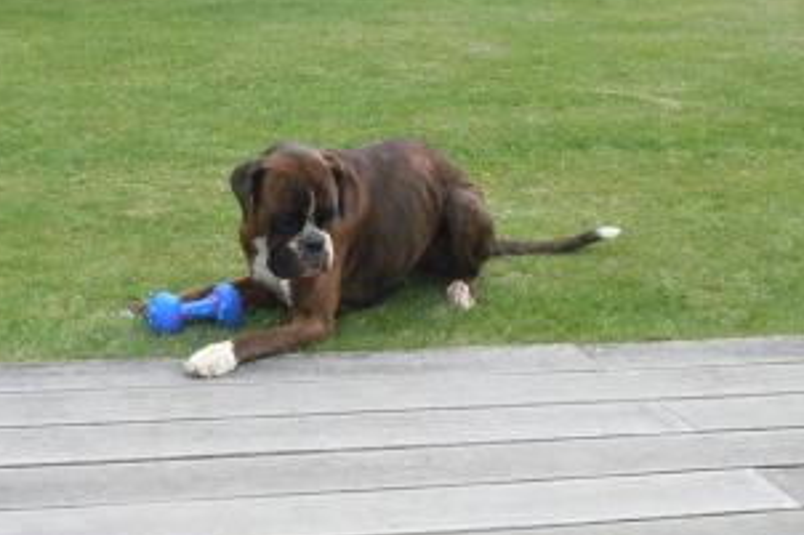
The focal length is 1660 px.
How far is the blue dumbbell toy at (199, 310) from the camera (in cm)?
471.9
